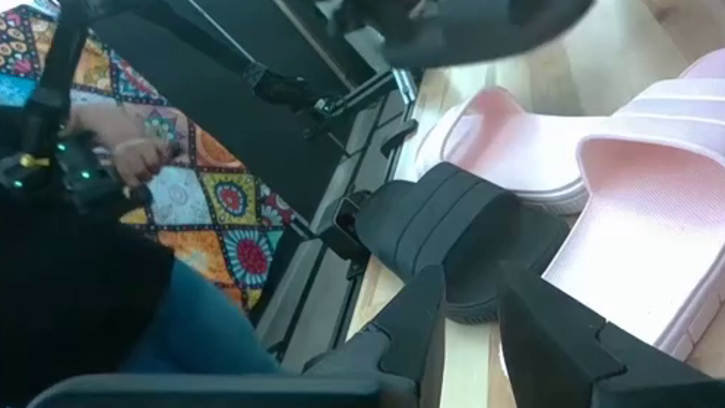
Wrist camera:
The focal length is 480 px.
**Question:** Suppose a robot must pull the pale pink slide at [638, 265], not push it, so it lines up with the image centre. Which side of the pale pink slide at [638, 265] should the gripper hold, right or left?
**Answer:** Left.

**Question:** If the picture were reflected across its vertical centre line, is the pale pink slide at [638, 265] then to the right or left of the black slide at [449, 221]?
**Answer:** Left.

